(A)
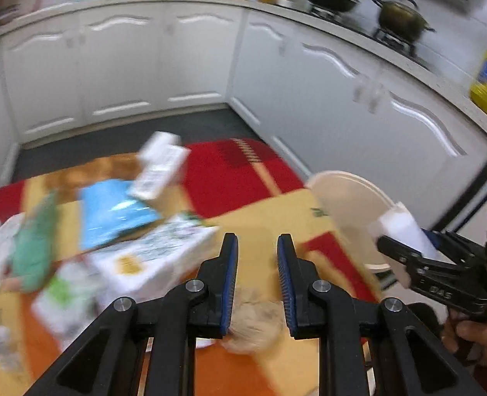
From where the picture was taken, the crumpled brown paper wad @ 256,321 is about 0.225 m away.
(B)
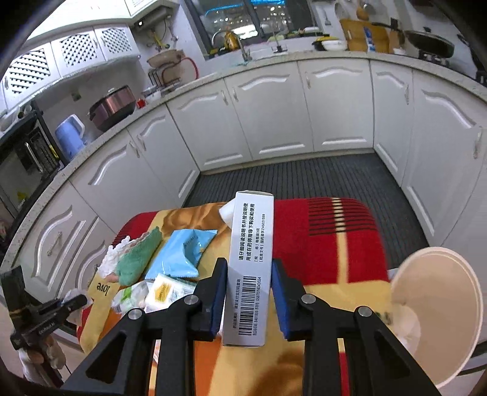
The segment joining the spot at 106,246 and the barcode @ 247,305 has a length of 0.820 m.
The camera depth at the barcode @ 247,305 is 0.106 m.
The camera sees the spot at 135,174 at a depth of 0.852 m.
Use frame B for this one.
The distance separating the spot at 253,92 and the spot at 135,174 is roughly 0.835 m.
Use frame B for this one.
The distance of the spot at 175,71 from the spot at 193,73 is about 0.190 m.
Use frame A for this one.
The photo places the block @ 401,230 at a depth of 0.209 m.
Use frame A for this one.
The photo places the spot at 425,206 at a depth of 0.592 m.
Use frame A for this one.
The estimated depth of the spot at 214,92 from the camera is 1.406 m.
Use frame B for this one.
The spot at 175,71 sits 1.287 m from the camera.
